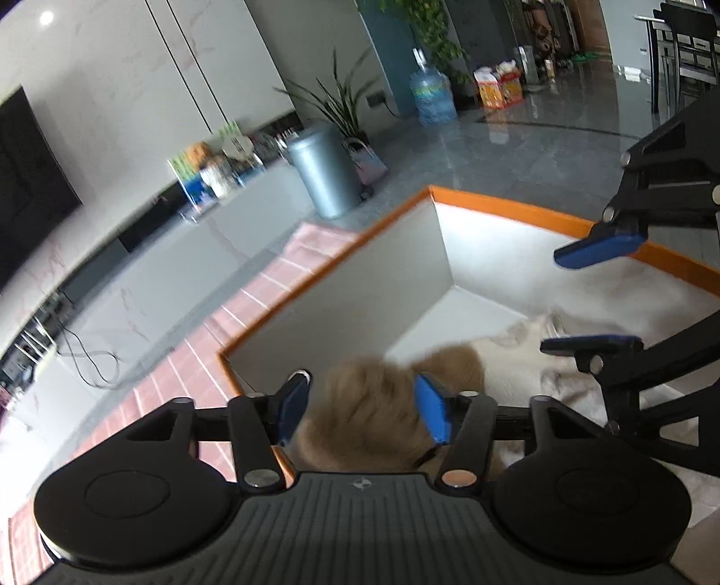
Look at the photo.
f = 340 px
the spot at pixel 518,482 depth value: 5.1 centimetres.
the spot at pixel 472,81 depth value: 200.4 centimetres.
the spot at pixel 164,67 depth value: 109.6 centimetres.
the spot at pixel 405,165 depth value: 169.2 centimetres.
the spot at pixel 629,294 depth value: 17.4 centimetres.
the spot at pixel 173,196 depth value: 137.9 centimetres.
